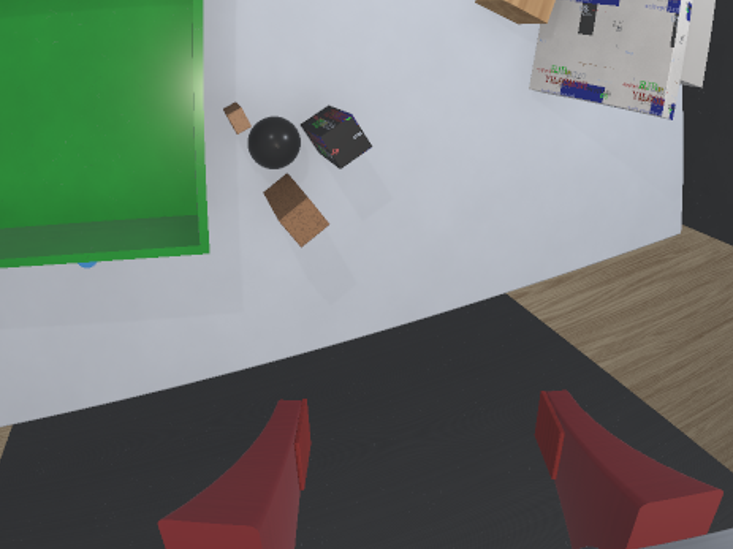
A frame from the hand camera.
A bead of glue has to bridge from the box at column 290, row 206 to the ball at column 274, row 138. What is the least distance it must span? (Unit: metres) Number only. 0.01
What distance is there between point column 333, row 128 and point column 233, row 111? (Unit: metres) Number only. 0.07
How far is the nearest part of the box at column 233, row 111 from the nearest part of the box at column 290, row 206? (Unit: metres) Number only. 0.06
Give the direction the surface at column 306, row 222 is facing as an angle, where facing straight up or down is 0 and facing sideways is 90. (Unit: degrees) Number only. 0
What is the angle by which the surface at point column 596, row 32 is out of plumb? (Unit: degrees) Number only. 23
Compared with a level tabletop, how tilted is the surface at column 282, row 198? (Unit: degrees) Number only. 90
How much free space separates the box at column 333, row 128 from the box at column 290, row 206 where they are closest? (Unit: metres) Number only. 0.03
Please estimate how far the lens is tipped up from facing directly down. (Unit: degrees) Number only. 27
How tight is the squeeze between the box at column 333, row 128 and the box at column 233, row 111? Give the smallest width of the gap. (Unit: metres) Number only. 0.05
